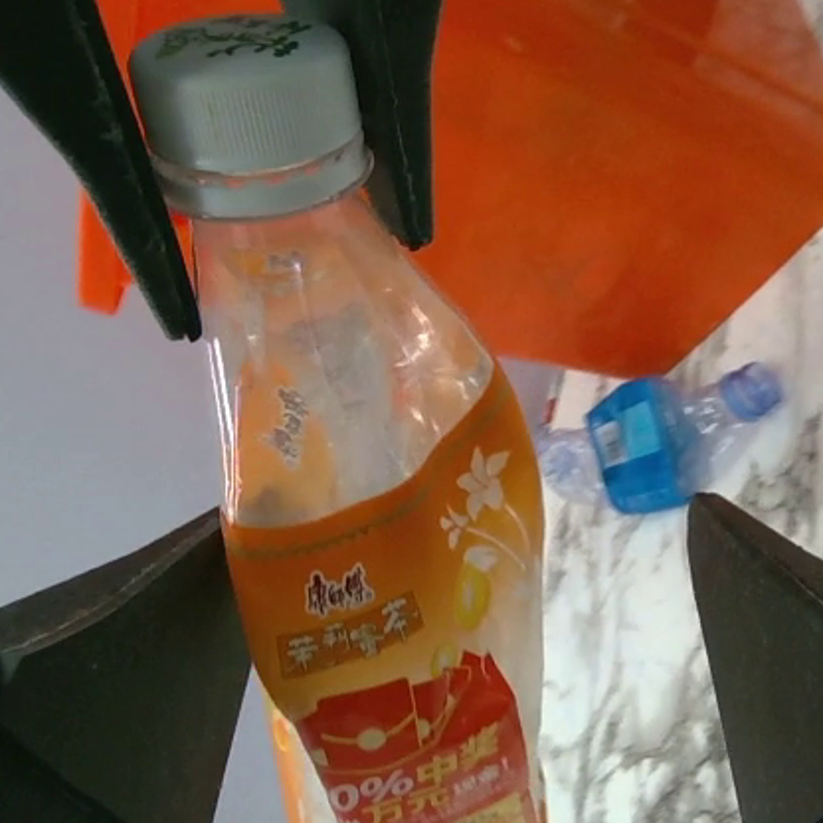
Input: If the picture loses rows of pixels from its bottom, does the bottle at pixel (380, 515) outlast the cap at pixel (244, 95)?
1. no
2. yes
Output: 1.
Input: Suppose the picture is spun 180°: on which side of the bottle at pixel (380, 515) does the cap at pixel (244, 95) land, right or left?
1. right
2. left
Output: 1.
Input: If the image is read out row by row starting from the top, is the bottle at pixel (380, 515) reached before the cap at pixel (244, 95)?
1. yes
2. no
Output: 2.
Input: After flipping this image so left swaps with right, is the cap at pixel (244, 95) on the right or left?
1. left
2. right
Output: 2.
